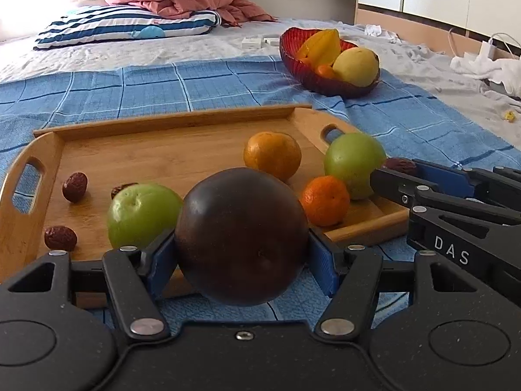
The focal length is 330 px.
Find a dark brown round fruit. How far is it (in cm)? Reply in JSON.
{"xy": [242, 236], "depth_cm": 12.0}
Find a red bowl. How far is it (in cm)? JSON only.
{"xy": [325, 83], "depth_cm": 56.4}
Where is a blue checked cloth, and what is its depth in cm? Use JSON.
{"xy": [158, 83], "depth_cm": 57.7}
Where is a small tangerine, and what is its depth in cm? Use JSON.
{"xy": [324, 199], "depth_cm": 24.6}
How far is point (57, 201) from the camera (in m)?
0.26
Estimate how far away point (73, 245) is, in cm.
21.5
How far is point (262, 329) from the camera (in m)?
0.06
